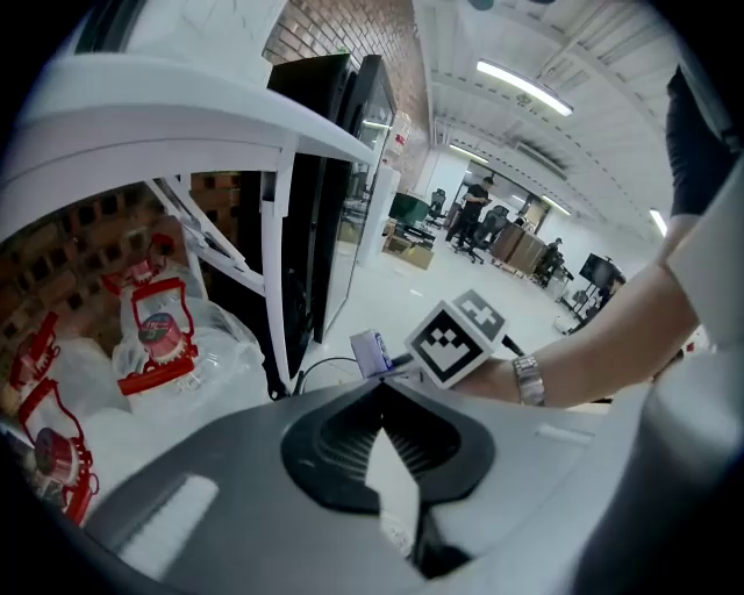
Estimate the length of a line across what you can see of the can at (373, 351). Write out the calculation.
True span ≈ 4.7 cm
Edges: (356, 358), (385, 348)
Span in pixels = √((385 - 356)² + (358 - 348)²) = 31 px
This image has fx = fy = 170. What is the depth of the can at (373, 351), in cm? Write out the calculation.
Distance from the camera = focal length · true span / span in pixels = 170 · 4.7 / 31 = 25.8 cm
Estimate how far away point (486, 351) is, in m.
0.126
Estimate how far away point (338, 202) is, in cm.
45.5
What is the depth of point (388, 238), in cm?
194.9
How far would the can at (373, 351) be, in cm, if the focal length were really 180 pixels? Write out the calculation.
Distance from the camera = focal length · true span / span in pixels = 180 · 4.7 / 31 = 27.3 cm
